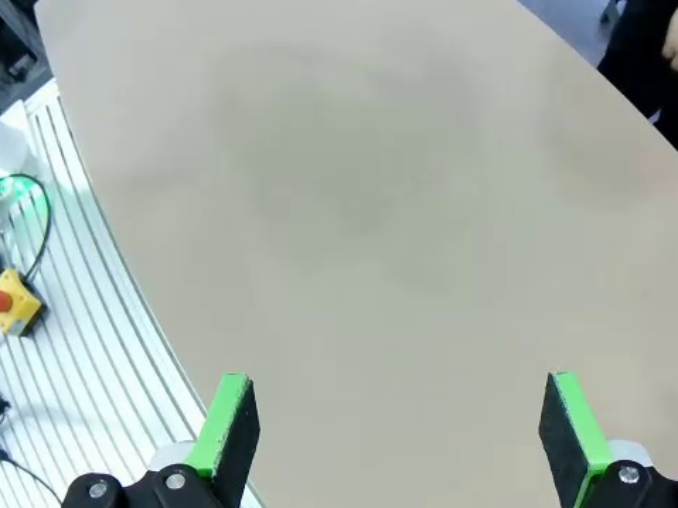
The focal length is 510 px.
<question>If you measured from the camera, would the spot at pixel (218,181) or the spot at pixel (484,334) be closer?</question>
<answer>the spot at pixel (484,334)</answer>
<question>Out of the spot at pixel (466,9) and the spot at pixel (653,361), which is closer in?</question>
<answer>the spot at pixel (653,361)</answer>
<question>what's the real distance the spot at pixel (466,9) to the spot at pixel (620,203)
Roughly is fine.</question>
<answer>32 cm</answer>
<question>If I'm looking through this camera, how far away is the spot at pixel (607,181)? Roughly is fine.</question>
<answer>51 cm</answer>
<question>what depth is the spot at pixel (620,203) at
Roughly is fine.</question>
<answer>50 cm</answer>
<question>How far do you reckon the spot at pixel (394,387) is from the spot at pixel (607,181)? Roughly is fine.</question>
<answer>32 cm</answer>
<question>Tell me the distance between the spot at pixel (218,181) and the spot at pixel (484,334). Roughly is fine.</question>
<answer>34 cm</answer>
